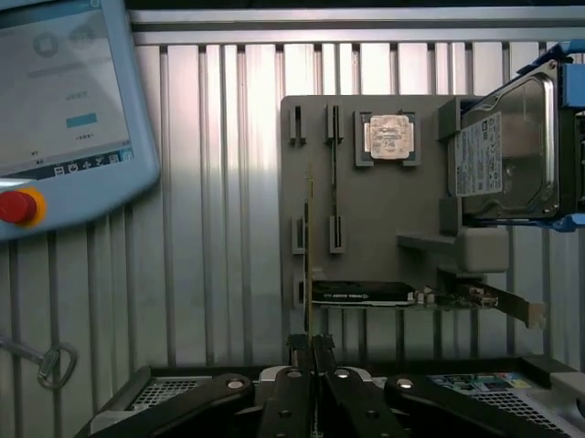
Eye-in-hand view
1. The spot at x=572, y=97 is how far from the camera (centimetres)?
21.6 cm
2. does the spot at x=273, y=19 sit closer to the lens than the red stop button at x=15, y=207 does
Yes or no?
no
3. Looking at this photo, what's the depth of the spot at x=398, y=299 (centimetres)?
29.3 cm
4. What is the direct line distance between the red stop button at x=15, y=207 and the spot at x=398, y=299 (centimetres)?
33.4 cm
5. Tell me the distance from the camera to the spot at x=354, y=234. Give it in centimetres.
36.4 cm
